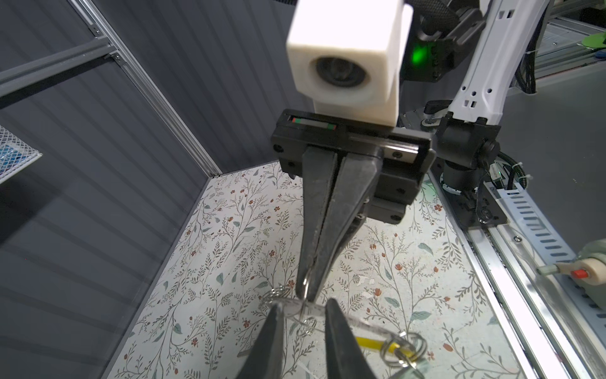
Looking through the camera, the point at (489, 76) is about 30.7 centimeters away.
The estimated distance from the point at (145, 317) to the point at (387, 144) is 63.8 centimeters.
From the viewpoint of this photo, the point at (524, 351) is 26.5 centimeters away.
